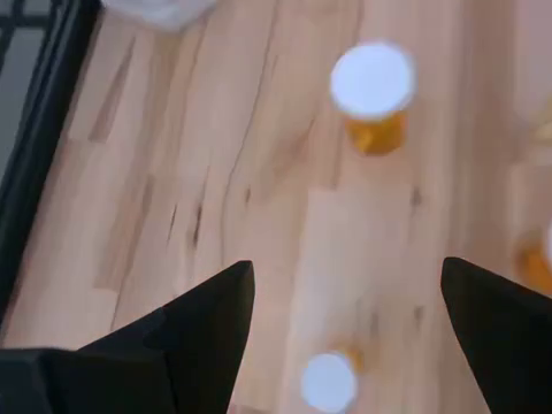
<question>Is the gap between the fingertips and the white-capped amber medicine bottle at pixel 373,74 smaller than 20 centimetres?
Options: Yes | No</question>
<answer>Yes</answer>
